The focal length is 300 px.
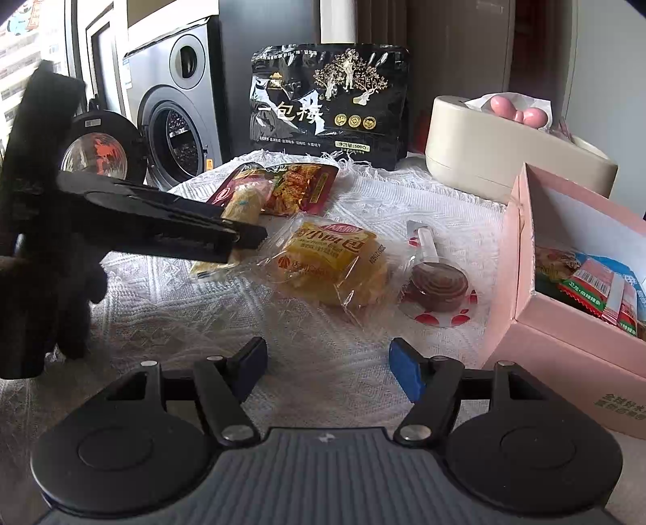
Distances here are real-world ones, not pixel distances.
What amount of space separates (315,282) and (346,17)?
0.49m

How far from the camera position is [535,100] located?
10.18 inches

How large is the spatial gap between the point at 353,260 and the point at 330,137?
25.2 cm

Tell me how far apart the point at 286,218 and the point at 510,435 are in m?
0.24

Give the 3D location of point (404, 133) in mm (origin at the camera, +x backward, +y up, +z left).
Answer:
(-344, 175, -99)

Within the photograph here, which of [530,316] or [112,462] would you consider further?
[530,316]

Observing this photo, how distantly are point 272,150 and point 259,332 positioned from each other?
0.32 metres

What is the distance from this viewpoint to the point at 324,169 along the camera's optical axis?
1.022ft

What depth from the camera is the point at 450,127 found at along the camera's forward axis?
27.6 cm

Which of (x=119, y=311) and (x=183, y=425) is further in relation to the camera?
(x=119, y=311)

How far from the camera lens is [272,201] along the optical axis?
0.28m

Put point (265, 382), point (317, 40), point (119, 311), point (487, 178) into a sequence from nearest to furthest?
point (265, 382) → point (119, 311) → point (487, 178) → point (317, 40)

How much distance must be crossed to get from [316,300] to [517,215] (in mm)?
154

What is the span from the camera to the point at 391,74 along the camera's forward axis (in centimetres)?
29.6

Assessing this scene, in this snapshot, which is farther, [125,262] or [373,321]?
[125,262]

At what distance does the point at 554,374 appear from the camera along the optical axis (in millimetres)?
108

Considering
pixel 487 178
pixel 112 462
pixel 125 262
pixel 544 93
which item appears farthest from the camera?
pixel 544 93

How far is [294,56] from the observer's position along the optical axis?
0.33m

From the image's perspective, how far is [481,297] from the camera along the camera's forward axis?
0.19 m

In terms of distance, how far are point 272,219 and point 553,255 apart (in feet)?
0.80

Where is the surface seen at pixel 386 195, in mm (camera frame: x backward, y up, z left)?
(-295, 78, -61)

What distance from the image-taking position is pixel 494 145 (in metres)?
0.26

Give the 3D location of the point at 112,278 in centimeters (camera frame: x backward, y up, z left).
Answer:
(-19.6, -0.5, 17.0)
